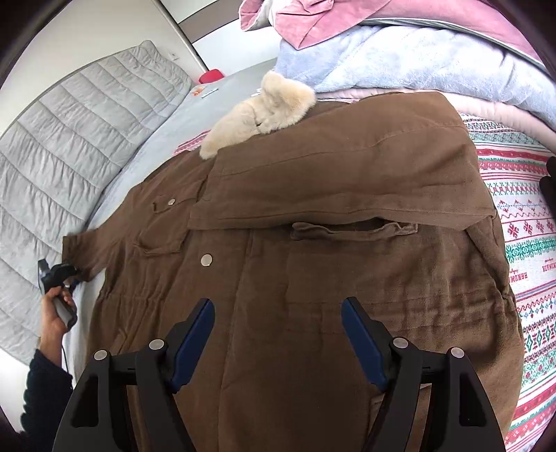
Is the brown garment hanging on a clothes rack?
No, it is lying spread out flat.
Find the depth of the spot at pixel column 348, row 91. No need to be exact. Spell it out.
thirty-one centimetres
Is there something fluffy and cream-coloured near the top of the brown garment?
Yes, there is a fluffy cream-coloured piece by the top of the brown garment.
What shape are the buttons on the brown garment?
The buttons are round.
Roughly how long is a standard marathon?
A standard marathon is about 42 kilometres, or 26 miles, long.
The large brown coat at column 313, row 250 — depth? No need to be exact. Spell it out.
twenty centimetres
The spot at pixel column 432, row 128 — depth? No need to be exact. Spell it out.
seventeen centimetres
